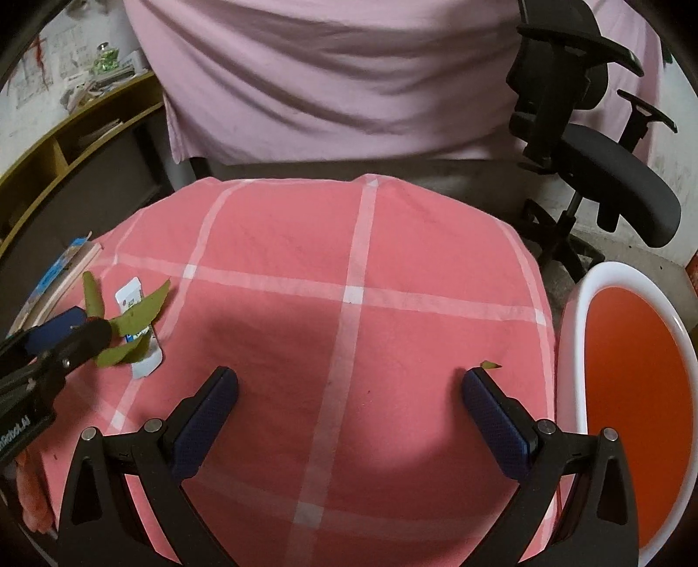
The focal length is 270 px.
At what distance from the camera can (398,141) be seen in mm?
726

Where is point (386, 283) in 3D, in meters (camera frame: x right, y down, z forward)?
(0.020, -0.004, 0.131)

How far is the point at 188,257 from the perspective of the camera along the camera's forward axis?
15.2 centimetres

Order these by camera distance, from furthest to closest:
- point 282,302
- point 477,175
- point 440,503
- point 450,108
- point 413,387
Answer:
point 477,175
point 450,108
point 282,302
point 413,387
point 440,503

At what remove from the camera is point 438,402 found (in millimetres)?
95

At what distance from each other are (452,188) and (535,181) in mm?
345

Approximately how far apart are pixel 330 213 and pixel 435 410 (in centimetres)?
12.5

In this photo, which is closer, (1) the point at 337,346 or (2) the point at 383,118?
(1) the point at 337,346

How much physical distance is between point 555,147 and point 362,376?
497 millimetres

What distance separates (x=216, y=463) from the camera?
8.0 cm

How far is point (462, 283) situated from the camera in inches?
5.13

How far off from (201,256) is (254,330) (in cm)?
7.0

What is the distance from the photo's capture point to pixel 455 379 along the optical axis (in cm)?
10.1

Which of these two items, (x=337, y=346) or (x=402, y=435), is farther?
(x=337, y=346)

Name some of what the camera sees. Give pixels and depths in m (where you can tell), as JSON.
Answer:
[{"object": "tiny leaf scrap", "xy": [491, 364], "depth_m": 0.104}, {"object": "bin", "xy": [580, 332]}]

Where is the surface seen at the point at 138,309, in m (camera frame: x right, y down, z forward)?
(-0.128, 0.011, 0.128)

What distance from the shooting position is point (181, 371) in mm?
107

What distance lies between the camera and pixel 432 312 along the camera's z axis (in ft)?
0.396
